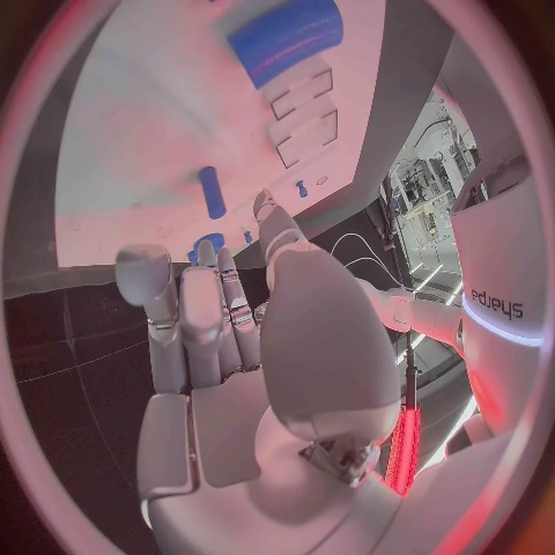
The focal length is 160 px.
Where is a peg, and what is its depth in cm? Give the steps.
Location: (212, 191)
Edge pixels: (205, 166), (218, 218)
Apparent size = sqrt((218 - 205)^2 + (218 - 166)^2) = 54 px
Physical size: about 4.6 cm
Depth = focal length * physical size / apparent size = 160 * 4.6 / 54 = 13.6 cm
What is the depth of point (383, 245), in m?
0.669
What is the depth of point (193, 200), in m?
0.166
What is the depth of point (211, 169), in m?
0.130
